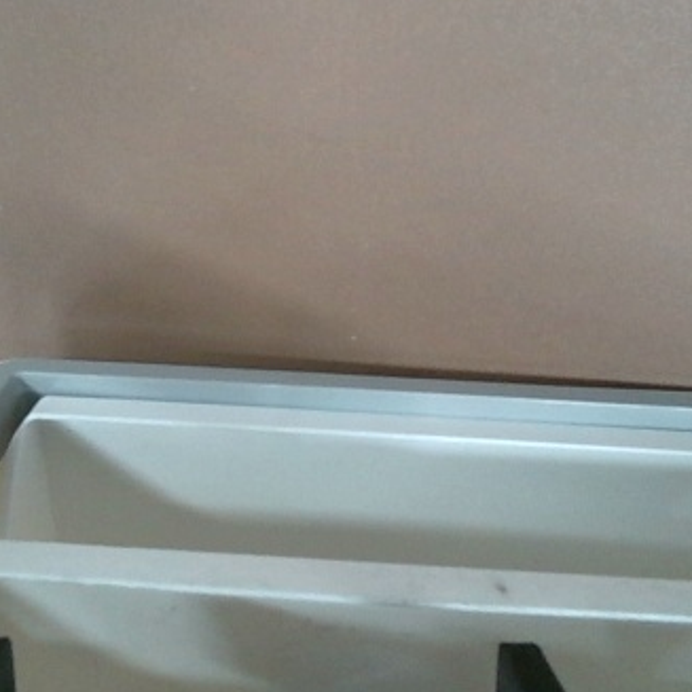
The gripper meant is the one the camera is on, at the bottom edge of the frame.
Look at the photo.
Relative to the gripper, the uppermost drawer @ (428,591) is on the right.
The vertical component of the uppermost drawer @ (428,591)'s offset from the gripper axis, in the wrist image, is 0.016 metres up.
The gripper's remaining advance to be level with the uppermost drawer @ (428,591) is 0.013 metres.
